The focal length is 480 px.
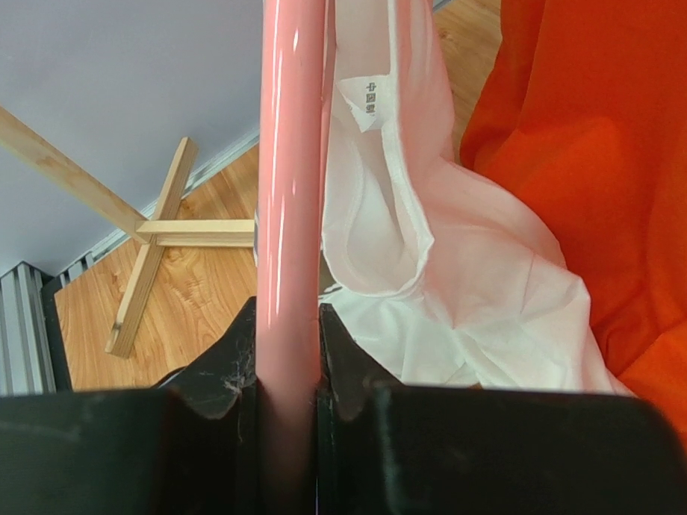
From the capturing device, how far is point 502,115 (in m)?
0.413

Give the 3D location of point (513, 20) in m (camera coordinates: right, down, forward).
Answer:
(0.115, -0.163, 0.340)

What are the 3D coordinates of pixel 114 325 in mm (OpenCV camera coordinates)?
(-243, 72, 487)

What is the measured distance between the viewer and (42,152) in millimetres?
395

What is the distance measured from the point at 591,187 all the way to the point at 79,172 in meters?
0.425

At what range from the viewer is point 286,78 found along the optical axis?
0.088 metres

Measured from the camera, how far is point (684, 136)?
247mm

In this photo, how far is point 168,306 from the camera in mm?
503

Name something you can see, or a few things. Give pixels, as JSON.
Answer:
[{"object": "white t-shirt", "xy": [430, 281]}, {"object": "pink hanger", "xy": [290, 158]}]

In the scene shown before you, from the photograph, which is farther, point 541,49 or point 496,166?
point 496,166

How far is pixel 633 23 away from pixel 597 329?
0.196 m

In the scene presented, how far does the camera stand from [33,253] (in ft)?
1.994

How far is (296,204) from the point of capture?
0.290 ft

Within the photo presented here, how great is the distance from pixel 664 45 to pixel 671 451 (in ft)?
0.901

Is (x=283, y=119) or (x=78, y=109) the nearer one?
(x=283, y=119)

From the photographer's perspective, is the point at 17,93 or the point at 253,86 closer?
the point at 17,93

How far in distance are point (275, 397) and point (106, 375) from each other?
479mm

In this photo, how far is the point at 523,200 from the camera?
35.5 cm
